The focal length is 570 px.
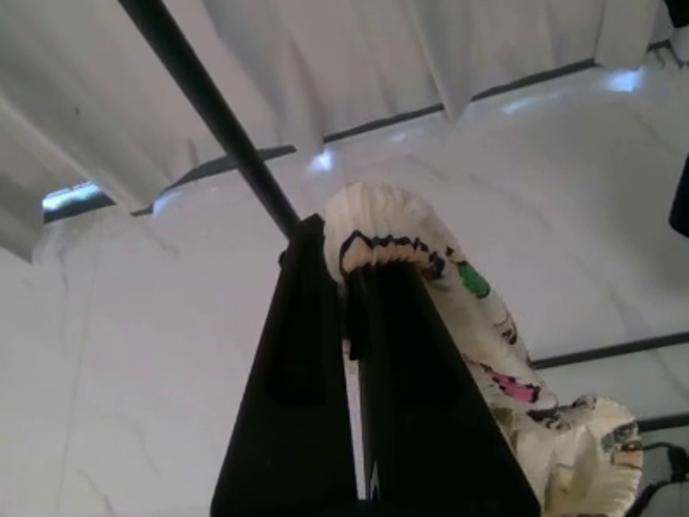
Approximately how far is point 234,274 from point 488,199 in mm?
650

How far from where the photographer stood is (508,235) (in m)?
1.29

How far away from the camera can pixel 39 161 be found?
59.64 inches

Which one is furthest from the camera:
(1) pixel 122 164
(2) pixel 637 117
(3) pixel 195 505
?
(1) pixel 122 164

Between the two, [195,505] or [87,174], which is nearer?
[195,505]

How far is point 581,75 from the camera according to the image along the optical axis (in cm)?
140.8

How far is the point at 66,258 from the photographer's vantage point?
5.347 ft

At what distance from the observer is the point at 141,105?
1.42 m

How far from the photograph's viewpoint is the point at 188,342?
139.8cm

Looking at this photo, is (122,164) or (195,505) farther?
(122,164)

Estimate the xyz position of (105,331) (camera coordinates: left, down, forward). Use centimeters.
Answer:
(64.7, 19.9, 148.2)

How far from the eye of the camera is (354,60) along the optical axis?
137.8cm

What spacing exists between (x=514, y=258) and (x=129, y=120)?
1.02 metres

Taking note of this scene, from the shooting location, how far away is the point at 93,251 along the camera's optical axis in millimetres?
1615

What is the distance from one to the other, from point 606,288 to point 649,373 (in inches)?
7.07

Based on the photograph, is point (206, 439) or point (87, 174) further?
point (87, 174)

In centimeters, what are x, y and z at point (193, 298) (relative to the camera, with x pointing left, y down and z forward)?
(39.3, 10.5, 145.0)

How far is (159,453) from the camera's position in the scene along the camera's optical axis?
128.4 centimetres

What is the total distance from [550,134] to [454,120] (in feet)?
0.75

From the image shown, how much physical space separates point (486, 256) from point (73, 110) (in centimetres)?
105.8

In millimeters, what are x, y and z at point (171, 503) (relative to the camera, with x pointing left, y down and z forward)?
(381, 541, 1222)

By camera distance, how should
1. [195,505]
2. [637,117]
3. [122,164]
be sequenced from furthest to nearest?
[122,164] > [637,117] > [195,505]

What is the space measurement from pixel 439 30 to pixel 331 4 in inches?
9.75
